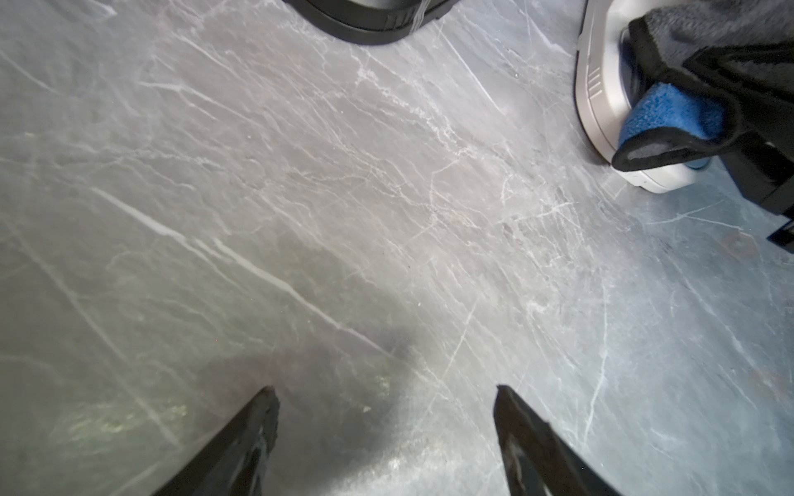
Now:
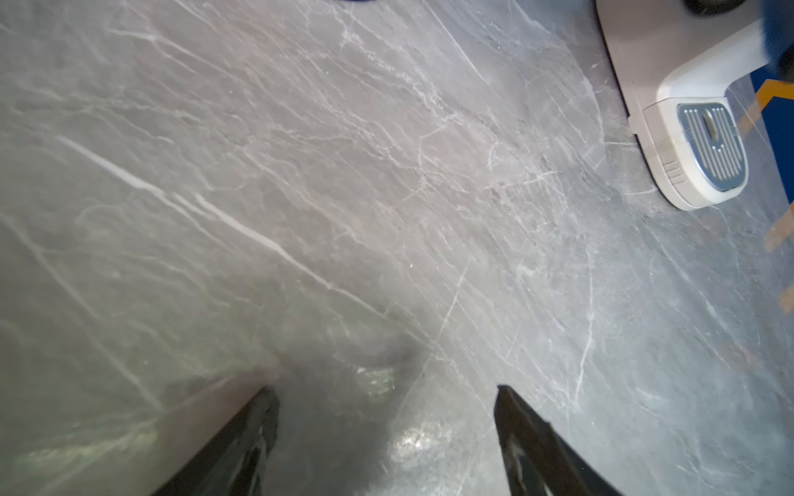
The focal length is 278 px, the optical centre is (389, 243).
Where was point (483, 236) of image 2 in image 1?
[493, 272]
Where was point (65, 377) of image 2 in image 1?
[94, 414]
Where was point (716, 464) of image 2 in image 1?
out of view
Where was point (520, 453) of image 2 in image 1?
on the gripper
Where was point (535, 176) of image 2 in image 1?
[550, 208]
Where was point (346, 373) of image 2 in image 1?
[352, 411]
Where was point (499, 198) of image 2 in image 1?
[511, 233]
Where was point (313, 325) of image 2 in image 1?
[321, 365]
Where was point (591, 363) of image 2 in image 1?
[602, 403]
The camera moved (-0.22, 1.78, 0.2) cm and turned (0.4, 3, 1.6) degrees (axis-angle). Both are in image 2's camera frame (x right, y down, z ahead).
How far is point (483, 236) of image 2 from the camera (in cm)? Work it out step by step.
Match in image 1: (493, 272)
Lens distortion: small
With the camera's turn undone = (493, 272) rotated by (-0.4, -3, -1.6) degrees = (478, 271)
Disparity in y = 271 − 236 = 35 px
Pixels from centre = 271 − 243 = 28 px
Depth = (focal length × move down − pixels from centre × move ahead) ÷ disparity = (278 × 1.78 − 28 × 0.2) ÷ 35 = (494.84 − 5.6) ÷ 35 = 489.24 ÷ 35 = 14.0 cm
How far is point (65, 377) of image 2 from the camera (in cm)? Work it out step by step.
Match in image 1: (94, 414)
Lens distortion: small, but non-square pixels can throw off triangulation
Depth by eye ≈ 8.0 cm
